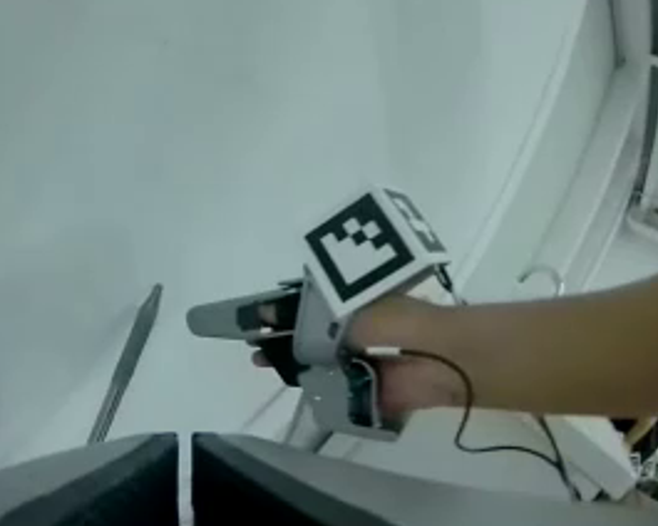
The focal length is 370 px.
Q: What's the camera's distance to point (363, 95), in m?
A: 0.45 m
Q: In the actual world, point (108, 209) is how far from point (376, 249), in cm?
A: 23 cm
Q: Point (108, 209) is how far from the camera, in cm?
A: 29 cm
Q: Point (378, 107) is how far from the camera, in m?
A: 0.48 m
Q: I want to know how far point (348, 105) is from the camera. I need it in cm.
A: 44 cm
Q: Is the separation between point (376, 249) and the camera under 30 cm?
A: yes
